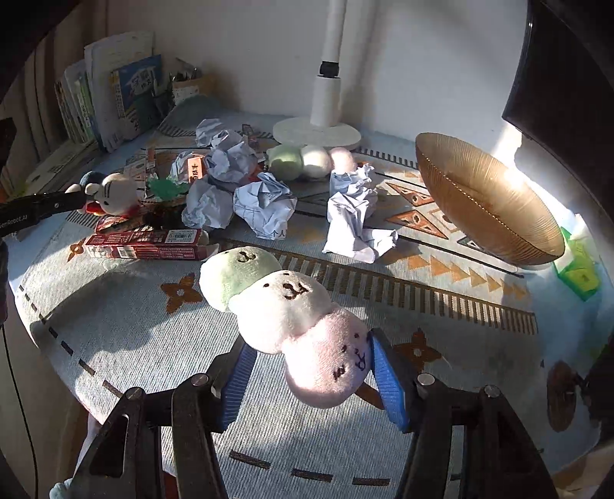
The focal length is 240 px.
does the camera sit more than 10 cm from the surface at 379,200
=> yes
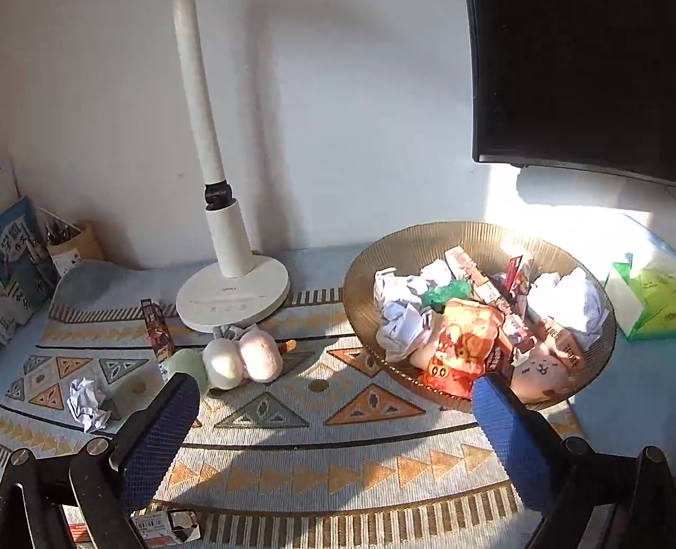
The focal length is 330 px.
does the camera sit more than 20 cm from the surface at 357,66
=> yes
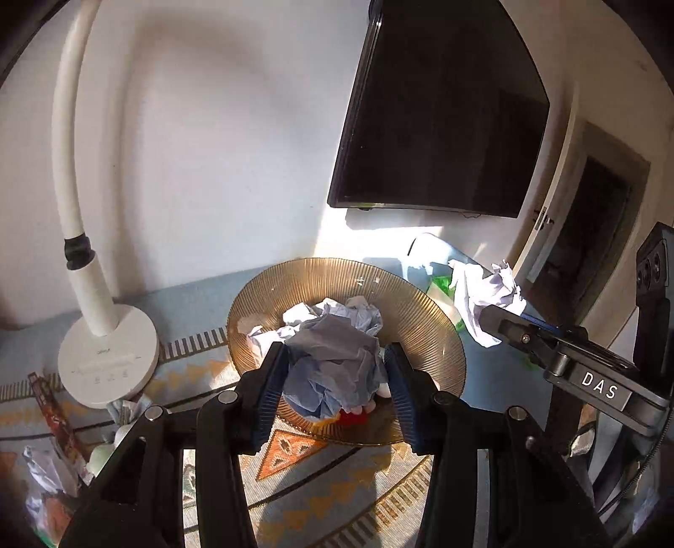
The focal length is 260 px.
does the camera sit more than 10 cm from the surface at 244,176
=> yes
